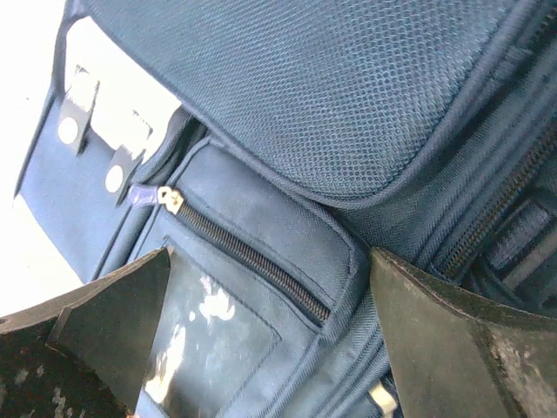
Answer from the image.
Of the spot at pixel [376, 332] and the spot at pixel [244, 219], the more remote from the camera is the spot at pixel [244, 219].
As far as I can tell, the spot at pixel [392, 341] is 12 cm from the camera.
Between the spot at pixel [244, 219] and the spot at pixel [392, 341], the distance is 7 cm.
Seen from the camera, the spot at pixel [196, 83] lies at a depth of 13 cm.
